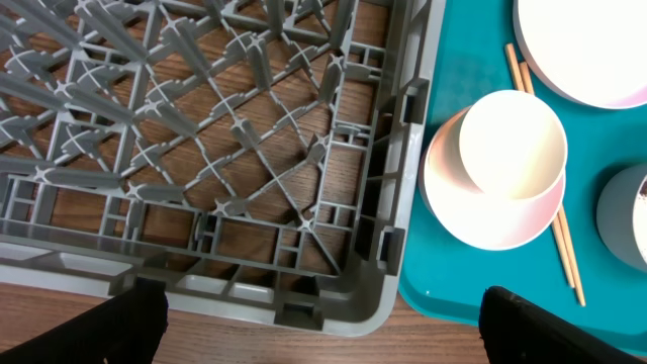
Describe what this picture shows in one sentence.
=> An empty grey plastic rack with rows of pegs sits on a wooden surface beside a blue tray holding pale dishes, cups and a pair of chopsticks, with two black gripper fingers at the bottom edge.
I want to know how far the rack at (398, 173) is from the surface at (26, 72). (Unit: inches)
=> 11.9 inches.
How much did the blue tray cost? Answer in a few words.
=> Can't tell from the photo.
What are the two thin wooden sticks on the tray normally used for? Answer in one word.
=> Eating
